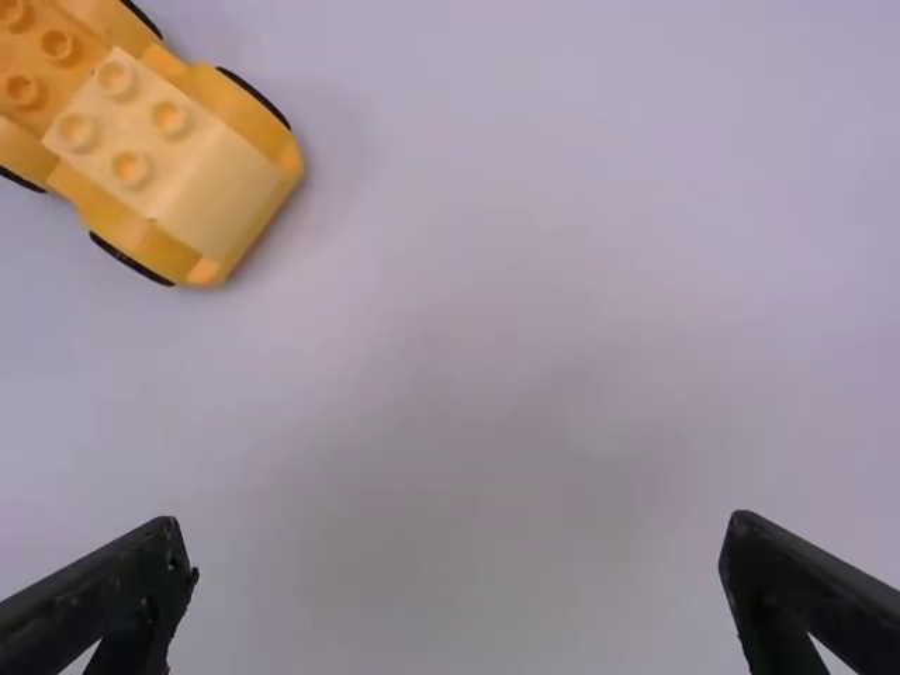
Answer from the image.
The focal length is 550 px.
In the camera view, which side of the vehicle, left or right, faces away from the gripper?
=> left
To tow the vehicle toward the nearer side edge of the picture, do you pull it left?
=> yes
